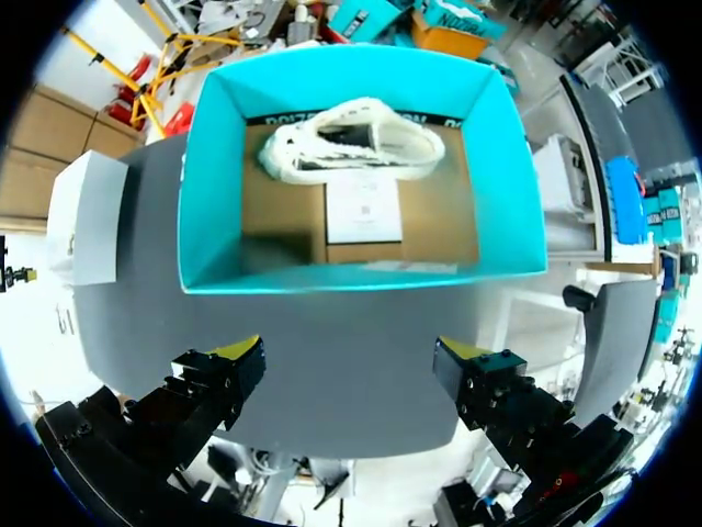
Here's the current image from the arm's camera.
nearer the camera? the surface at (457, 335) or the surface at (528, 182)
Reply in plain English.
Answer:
That would be the surface at (528, 182).
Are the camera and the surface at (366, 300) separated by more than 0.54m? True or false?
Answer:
False.
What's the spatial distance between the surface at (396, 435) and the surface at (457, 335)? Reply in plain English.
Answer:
roughly 0.234m
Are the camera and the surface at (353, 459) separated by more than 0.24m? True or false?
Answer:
True.
